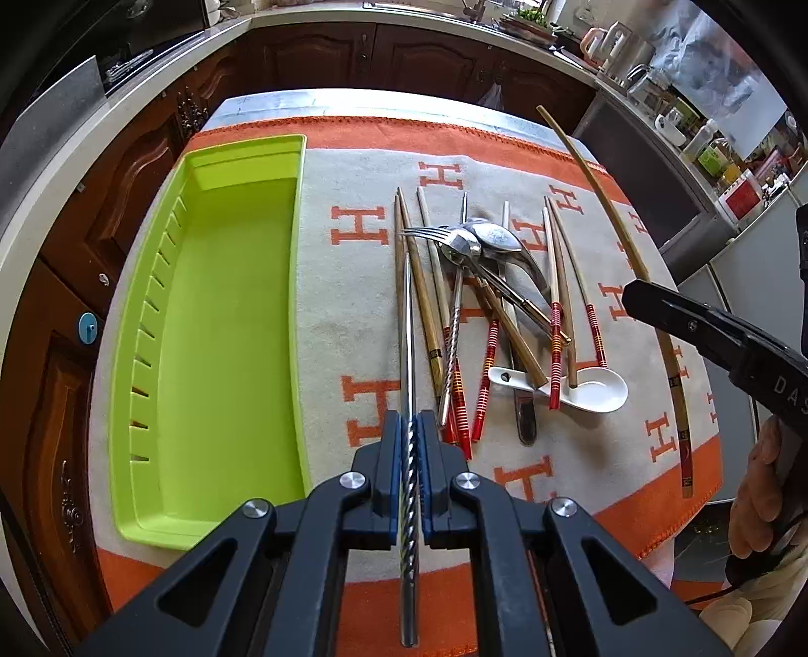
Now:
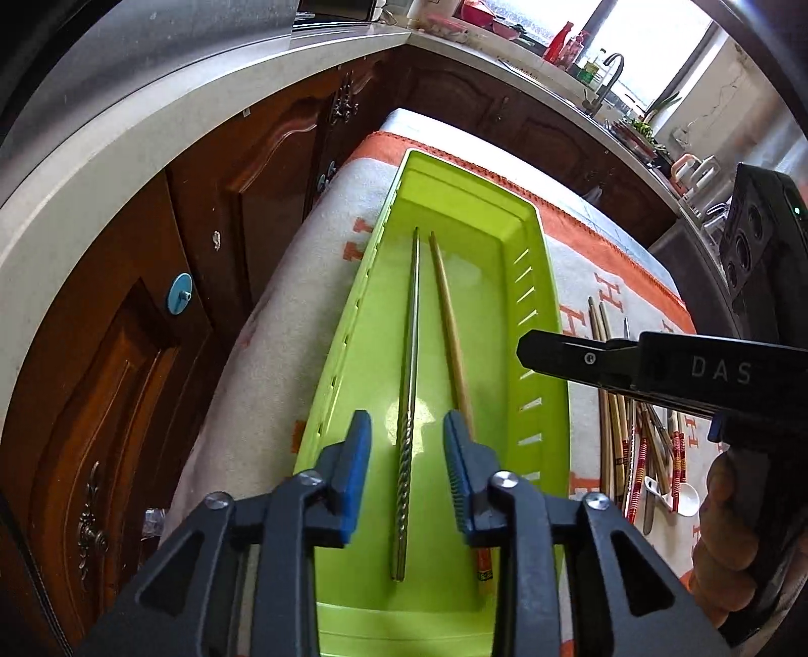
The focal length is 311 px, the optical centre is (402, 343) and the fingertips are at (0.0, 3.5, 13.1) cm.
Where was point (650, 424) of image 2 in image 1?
[501, 302]
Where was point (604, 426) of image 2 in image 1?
[404, 316]
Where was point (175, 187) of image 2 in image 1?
[52, 263]
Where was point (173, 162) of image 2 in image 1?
[42, 250]
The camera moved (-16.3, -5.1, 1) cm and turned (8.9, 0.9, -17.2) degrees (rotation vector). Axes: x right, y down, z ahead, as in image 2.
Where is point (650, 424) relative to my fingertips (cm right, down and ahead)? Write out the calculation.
Match in image 1: (501, 302)
Lens distortion: too large to triangulate
Depth by eye ≈ 21.4 cm
Right of the camera ≈ 23.2 cm
Down from the camera ≈ 7.6 cm
Offset = (right, down, depth) − fingertips = (23.2, 7.6, 21.4) − (0.0, 3.5, 13.1) = (23.2, 4.1, 8.3) cm
Is that point where the fingertips would close? no
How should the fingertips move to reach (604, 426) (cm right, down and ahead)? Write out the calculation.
Match in image 1: (404, 316)
Lens distortion: too large to triangulate
Depth by eye ≈ 20.1 cm
Right of the camera ≈ 15.9 cm
Down from the camera ≈ 6.5 cm
Offset = (right, down, depth) − fingertips = (15.9, 6.5, 20.1) − (0.0, 3.5, 13.1) = (15.9, 3.0, 7.0) cm
Is that point where the fingertips would close? no
